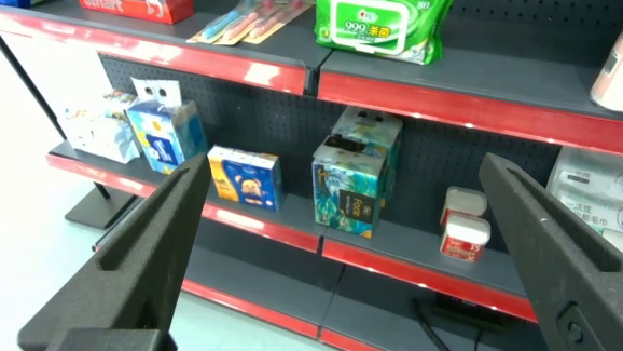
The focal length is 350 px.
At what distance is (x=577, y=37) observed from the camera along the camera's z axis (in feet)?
1.881

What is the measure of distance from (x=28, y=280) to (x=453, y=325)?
1400 mm

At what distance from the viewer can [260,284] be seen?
3.533 feet

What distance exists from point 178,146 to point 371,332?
27.66 inches

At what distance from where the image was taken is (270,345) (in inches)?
41.43

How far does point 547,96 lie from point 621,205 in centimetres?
41.0

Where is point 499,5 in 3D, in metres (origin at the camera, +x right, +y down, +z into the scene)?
(0.335, -0.301, 0.623)

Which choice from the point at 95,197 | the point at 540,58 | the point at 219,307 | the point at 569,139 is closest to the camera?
the point at 569,139

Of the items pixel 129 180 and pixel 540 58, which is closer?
pixel 540 58

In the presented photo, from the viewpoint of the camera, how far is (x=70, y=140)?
3.260ft

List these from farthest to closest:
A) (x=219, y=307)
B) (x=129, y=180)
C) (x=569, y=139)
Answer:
1. (x=219, y=307)
2. (x=129, y=180)
3. (x=569, y=139)

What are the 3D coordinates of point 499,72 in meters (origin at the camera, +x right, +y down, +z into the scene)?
(0.265, -0.144, 0.493)

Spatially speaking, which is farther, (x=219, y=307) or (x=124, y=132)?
(x=219, y=307)

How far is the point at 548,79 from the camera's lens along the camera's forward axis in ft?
1.567

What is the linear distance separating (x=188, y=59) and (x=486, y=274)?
2.245 ft

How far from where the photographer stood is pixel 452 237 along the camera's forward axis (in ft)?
2.298

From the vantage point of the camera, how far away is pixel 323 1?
517 millimetres

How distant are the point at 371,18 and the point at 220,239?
916mm

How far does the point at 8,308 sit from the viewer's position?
116.9 cm

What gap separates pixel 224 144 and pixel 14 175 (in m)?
1.287

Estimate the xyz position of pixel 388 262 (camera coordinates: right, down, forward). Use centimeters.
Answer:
(16.1, 18.2, 73.2)

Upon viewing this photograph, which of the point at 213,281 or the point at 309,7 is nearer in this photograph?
the point at 309,7

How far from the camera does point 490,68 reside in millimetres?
505
